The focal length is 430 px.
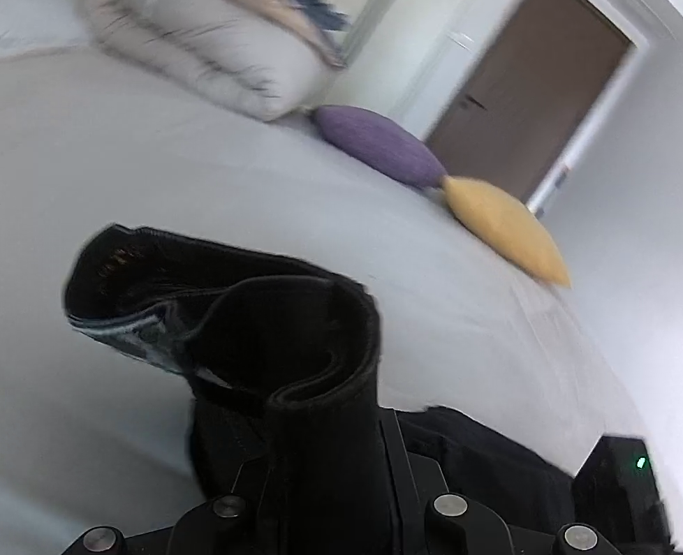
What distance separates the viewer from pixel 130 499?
235 mm

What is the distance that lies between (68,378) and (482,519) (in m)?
0.317

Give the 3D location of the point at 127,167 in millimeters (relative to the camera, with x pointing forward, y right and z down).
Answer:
(596, -322, -172)

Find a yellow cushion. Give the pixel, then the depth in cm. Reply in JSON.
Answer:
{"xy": [511, 229], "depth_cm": 119.9}

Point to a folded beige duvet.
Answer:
(205, 23)

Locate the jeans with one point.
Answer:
[282,351]

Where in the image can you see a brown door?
(532,86)

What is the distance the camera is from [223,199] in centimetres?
67.7

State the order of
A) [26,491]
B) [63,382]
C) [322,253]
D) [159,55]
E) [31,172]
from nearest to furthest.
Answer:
[26,491], [63,382], [31,172], [322,253], [159,55]

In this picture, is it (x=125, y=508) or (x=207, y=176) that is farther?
(x=207, y=176)

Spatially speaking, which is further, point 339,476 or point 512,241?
point 512,241

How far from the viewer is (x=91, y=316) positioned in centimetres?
11.1

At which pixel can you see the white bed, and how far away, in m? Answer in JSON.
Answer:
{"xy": [3, 253], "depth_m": 0.332}

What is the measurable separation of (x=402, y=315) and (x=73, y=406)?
0.492 meters

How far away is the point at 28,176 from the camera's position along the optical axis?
44.6 cm

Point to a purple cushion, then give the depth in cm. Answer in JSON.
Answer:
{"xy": [378, 145], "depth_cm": 126.1}

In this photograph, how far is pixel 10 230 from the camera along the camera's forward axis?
360 millimetres

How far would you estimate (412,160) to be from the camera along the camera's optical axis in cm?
127.4

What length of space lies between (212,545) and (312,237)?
68.1 cm

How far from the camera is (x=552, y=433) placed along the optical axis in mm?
598

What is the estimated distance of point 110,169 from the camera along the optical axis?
1.862 ft

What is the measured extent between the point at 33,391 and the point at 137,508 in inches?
4.55

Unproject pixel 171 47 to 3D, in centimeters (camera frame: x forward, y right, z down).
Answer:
(102.0, -46.0, -64.0)
